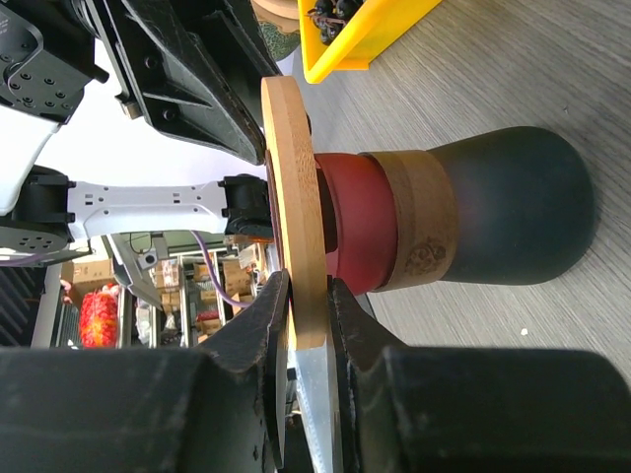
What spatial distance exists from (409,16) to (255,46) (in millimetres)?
148

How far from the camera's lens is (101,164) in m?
0.833

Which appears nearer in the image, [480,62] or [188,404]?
[188,404]

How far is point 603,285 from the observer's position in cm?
18.6

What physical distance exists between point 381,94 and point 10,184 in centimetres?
37.7

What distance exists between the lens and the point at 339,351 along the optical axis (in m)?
0.077

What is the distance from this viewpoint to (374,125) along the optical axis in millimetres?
400

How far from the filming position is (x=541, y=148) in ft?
0.622

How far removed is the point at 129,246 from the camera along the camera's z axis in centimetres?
95.2

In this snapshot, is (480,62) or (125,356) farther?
(480,62)

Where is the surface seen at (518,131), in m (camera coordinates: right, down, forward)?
(0.108, -0.056, 0.205)

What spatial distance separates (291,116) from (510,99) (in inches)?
6.42

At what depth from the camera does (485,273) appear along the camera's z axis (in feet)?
0.626

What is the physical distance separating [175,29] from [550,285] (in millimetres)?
238

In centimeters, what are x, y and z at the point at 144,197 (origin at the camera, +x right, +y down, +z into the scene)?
(-22.7, -5.1, 50.7)

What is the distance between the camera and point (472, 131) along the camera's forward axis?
10.27 inches

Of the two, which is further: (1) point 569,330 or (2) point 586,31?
(1) point 569,330

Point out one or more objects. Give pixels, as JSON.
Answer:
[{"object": "light-wood ring collar", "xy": [293, 188]}]
